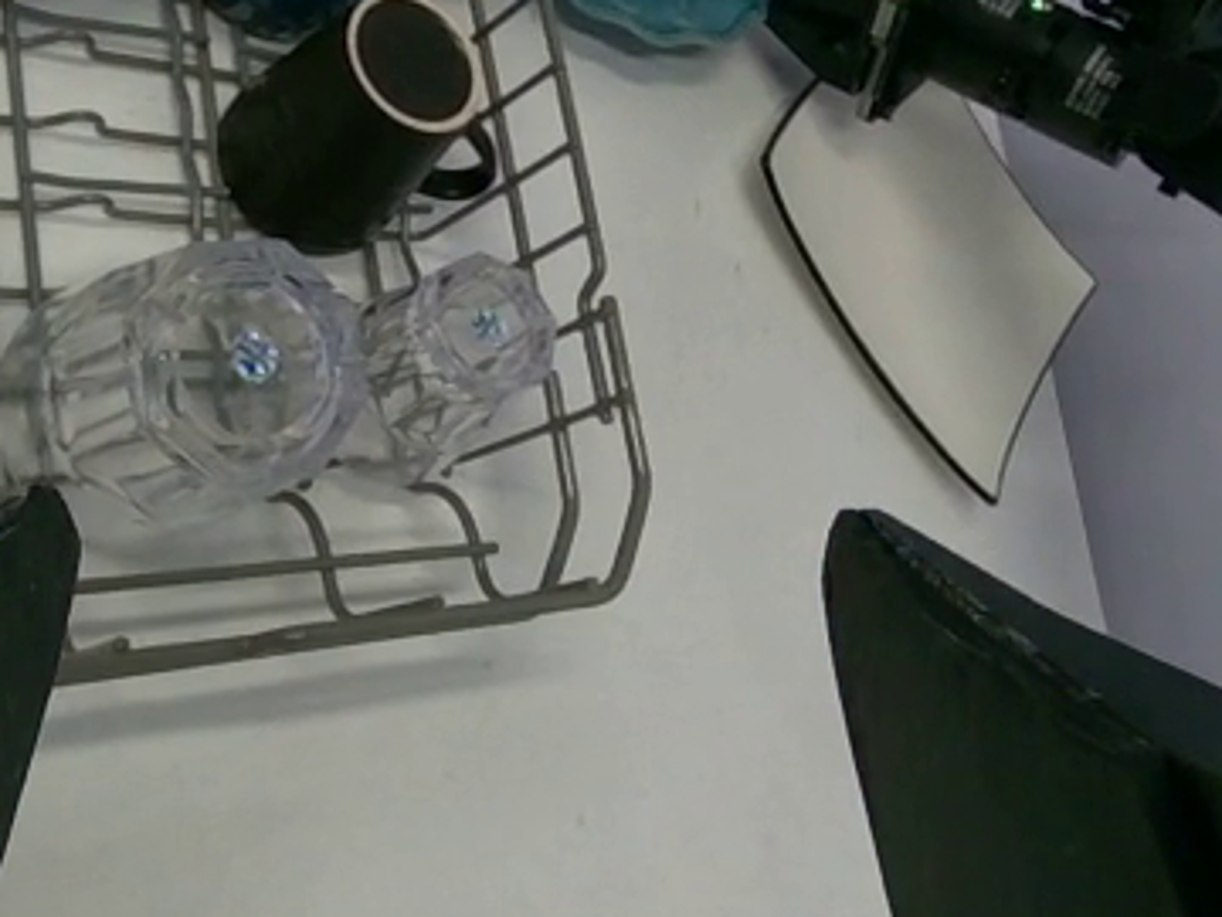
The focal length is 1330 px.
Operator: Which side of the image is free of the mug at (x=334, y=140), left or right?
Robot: right
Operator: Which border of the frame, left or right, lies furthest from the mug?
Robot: right
